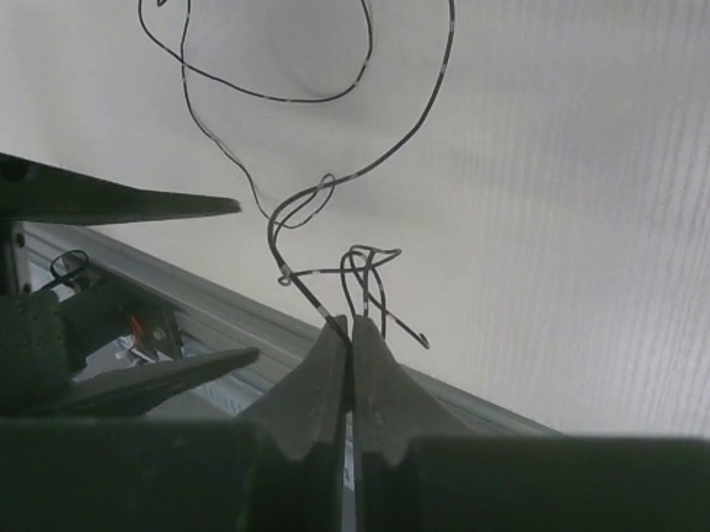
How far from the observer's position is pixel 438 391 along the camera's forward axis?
37.0cm

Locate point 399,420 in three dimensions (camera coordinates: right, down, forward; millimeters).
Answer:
(6, 21, 78)

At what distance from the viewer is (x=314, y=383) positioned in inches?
3.72

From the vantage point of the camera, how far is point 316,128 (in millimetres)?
325

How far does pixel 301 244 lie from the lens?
1.255ft

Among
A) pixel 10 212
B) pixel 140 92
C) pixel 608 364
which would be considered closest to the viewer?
pixel 10 212

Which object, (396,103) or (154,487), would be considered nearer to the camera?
(154,487)

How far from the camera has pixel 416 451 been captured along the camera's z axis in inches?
1.33

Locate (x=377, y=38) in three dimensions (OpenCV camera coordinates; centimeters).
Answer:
(1.1, -11.0, 27.3)

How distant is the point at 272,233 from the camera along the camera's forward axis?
15.60 inches

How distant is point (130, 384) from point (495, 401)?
22.2 cm

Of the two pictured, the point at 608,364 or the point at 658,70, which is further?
the point at 608,364

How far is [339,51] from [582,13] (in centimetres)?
12.2

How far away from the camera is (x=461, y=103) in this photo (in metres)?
0.261

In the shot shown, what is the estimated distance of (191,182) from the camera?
1.409ft

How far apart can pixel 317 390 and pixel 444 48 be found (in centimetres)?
20.7

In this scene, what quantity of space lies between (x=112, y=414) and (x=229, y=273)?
27.3 cm

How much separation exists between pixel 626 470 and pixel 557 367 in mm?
284

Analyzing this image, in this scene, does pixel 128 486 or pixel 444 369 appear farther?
pixel 444 369

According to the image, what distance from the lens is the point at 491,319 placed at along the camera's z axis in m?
0.311

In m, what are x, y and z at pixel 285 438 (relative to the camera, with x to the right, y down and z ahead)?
(-0.009, 0.021, 0.070)

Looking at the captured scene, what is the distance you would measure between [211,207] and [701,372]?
22.3cm

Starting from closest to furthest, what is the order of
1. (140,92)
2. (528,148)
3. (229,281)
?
(528,148) < (140,92) < (229,281)
